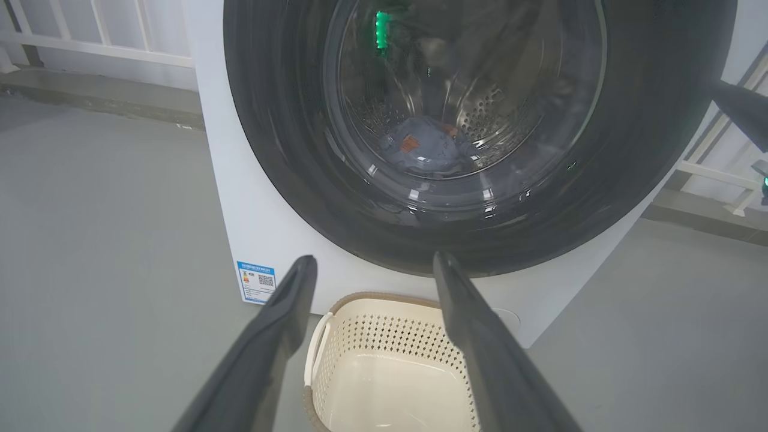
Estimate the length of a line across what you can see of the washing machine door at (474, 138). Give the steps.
Real span ≈ 45.3 cm
Opposite edges: (247, 138), (688, 138)
Span in pixels = 688 - 247 = 441 px
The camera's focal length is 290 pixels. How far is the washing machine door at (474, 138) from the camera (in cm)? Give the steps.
Distance = focal length * real span / span in pixels = 290 * 45.3 / 441 = 29.8 cm
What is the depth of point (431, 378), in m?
0.52
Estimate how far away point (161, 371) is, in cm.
44.4
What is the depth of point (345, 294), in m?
0.51
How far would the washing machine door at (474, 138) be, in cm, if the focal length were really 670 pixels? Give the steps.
Distance = focal length * real span / span in pixels = 670 * 45.3 / 441 = 68.8 cm
